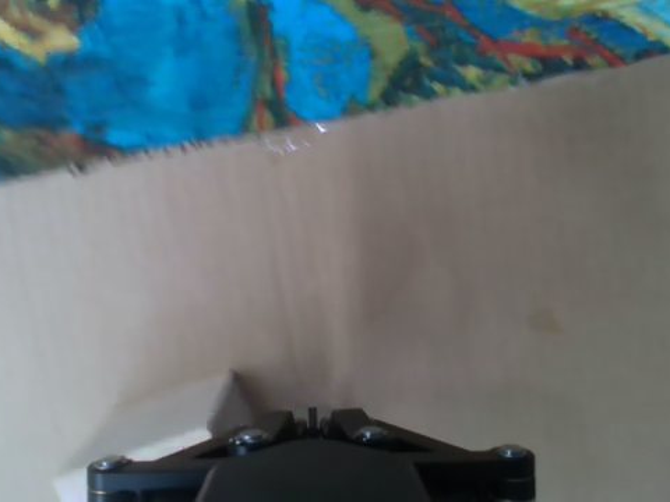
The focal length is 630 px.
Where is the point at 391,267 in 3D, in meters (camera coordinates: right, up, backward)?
(0.025, -0.007, -0.276)

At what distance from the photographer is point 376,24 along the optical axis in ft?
0.872

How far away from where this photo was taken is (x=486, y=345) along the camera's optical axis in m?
0.281

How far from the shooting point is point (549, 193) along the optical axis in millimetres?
273

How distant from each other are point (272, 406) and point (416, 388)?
0.214 ft

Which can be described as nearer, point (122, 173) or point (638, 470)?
point (122, 173)

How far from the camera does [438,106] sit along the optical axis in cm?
26.9

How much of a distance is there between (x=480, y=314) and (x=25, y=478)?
21.9cm

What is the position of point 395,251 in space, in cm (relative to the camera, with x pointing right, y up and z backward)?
(2.7, 0.0, -27.6)

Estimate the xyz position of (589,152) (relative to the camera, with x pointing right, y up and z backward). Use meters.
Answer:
(0.108, 0.042, -0.272)

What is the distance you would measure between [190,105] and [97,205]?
5.9 cm

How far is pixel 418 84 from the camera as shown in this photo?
0.270 meters

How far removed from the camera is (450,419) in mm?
286

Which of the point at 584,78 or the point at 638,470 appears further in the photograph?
the point at 638,470

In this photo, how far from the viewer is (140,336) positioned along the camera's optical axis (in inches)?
10.98

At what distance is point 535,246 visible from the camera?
0.905 feet

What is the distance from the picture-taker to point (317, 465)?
4.26 inches

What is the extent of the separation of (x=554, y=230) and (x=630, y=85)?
0.068 meters

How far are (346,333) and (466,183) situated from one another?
0.084 meters

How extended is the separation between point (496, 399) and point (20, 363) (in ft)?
0.699
